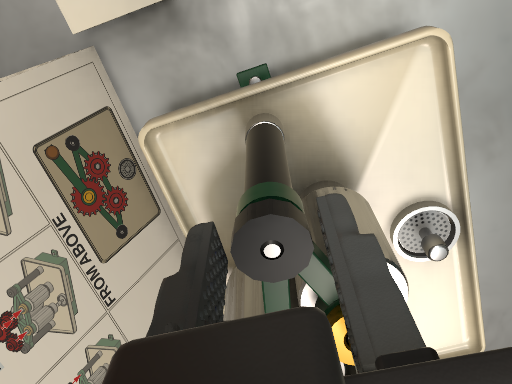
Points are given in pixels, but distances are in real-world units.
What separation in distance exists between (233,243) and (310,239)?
0.027m

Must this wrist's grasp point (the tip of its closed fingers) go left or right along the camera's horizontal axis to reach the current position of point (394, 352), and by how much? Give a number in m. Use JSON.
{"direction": "right", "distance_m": 0.023}

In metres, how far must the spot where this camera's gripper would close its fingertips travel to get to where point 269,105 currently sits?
0.115

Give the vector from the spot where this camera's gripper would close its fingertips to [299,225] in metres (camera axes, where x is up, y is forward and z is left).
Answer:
(0.003, -0.016, -0.010)

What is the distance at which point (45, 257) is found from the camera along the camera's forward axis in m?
0.268

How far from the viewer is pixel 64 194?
0.914ft

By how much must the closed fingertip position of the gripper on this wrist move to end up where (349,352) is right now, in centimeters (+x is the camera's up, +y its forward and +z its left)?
(-5.7, 2.6, -3.6)

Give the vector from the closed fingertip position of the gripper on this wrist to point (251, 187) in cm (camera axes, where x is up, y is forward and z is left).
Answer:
(1.6, 0.9, 0.7)

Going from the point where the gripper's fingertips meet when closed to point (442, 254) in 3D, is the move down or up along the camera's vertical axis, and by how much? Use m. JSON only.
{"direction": "down", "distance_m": 0.026}

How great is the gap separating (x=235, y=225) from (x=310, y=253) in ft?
0.094

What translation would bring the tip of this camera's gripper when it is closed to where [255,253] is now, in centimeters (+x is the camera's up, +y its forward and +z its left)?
(-0.7, -1.0, 0.6)

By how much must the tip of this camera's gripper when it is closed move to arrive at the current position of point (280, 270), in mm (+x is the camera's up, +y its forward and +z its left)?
(-14, -6, -4)

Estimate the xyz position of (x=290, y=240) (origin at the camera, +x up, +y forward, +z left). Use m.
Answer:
(-0.017, 0.146, -0.012)

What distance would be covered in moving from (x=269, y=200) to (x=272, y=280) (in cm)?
3.0

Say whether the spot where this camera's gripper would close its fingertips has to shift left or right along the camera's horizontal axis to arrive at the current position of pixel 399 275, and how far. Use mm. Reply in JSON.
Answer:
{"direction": "right", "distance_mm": 62}

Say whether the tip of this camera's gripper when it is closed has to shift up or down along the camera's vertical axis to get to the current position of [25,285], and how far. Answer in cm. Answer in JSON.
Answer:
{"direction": "down", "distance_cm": 4.4}

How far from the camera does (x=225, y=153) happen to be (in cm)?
26.7

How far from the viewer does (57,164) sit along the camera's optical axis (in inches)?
10.80

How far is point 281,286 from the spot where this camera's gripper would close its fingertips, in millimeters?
32

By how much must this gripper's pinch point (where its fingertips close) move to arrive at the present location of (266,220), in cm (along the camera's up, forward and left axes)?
(0.5, -1.6, 0.2)
